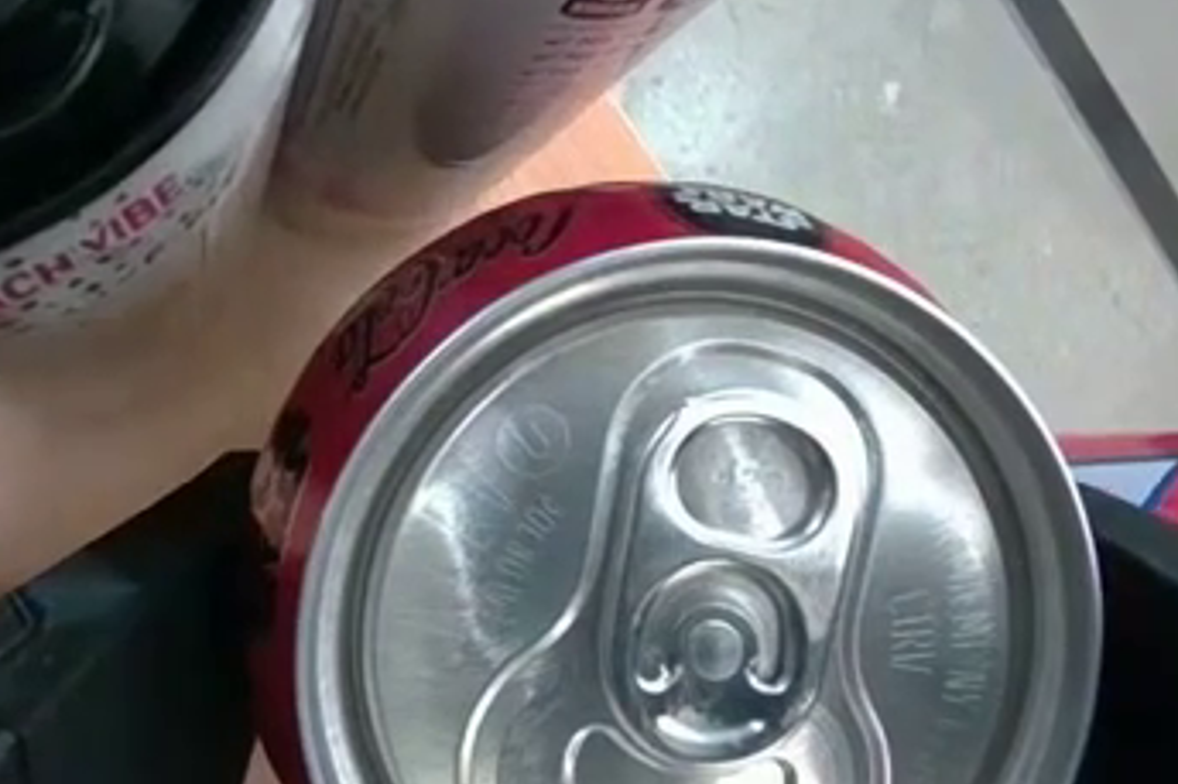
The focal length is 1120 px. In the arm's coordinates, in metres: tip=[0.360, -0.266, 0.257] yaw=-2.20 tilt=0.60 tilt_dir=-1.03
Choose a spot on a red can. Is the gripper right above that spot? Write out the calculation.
Red can: at (700, 611)
Where the gripper would land: (657, 512)
Offset right in the image ≈ -0.010 m (measured parallel to the ground, though from here the point appears right of the landing spot)
Offset up in the image ≈ -0.007 m
Image right, in the arm's axes = (cos(yaw), sin(yaw)) = (cos(-2.20), sin(-2.20)) = (-0.589, -0.808)
Image up, in the arm's axes = (-sin(yaw), cos(yaw)) = (0.808, -0.589)
Move = offset right · image right + offset up · image up = -0.010 · (-0.589, -0.808) + (-0.007) · (0.808, -0.589) = (0.000, 0.012) m
Goal = tip + move = (0.360, -0.266) + (0.000, 0.012) = (0.360, -0.254) m
Length of the move = √(0.000² + 0.012²) = 0.012 m
Lined up (within 0.02 m)? 0.012 < 0.02, so yes
